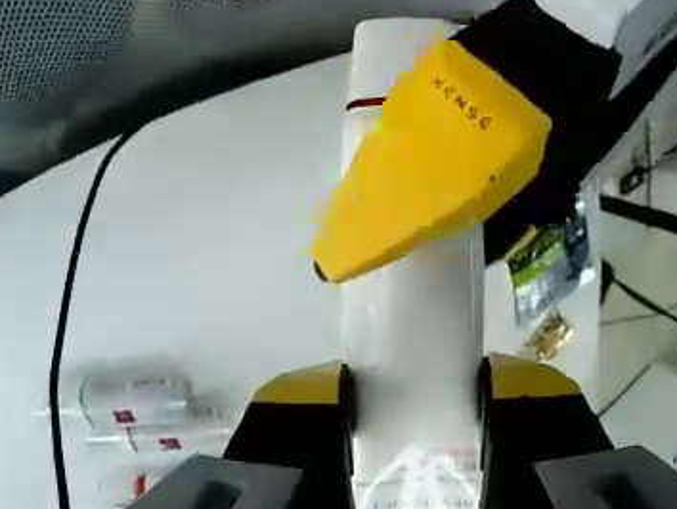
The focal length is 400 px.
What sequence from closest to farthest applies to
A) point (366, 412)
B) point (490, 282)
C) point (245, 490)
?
point (245, 490) → point (366, 412) → point (490, 282)

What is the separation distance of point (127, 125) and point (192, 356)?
0.158 meters

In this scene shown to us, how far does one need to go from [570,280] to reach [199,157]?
36.9 cm

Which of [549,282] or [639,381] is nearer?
[549,282]

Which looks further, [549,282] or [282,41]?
[549,282]

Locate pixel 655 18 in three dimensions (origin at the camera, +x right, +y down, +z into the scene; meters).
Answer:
(0.055, -0.041, 0.046)

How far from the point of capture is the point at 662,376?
2.097 m

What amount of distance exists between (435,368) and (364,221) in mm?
61

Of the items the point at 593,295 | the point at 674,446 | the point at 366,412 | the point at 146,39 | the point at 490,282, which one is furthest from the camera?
the point at 674,446

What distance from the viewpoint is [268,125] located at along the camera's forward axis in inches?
9.11

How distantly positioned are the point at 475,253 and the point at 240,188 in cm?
16.8

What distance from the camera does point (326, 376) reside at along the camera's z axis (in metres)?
0.104

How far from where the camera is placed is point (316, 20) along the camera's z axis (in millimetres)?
217

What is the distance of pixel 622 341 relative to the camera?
191.5cm

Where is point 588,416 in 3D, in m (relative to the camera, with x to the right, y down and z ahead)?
(0.050, 0.037, 0.069)

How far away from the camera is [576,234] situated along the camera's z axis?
356 millimetres

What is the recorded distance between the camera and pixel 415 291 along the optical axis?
0.354 feet

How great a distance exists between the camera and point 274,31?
21.4cm

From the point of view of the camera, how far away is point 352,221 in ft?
0.208

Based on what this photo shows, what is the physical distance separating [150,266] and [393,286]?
186 mm

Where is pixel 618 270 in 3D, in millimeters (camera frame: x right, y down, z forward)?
(1345, 131, 1640)

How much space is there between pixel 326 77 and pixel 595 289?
0.393m

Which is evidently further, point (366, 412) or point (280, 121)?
point (280, 121)
